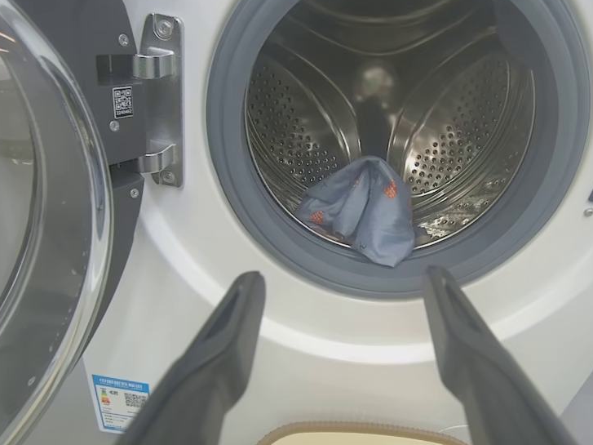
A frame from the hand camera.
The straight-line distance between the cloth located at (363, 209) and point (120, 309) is 0.27 metres.
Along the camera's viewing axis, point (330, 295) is 0.42 metres out.
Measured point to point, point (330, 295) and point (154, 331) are 0.19 metres apart.
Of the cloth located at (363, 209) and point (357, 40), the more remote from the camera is point (357, 40).
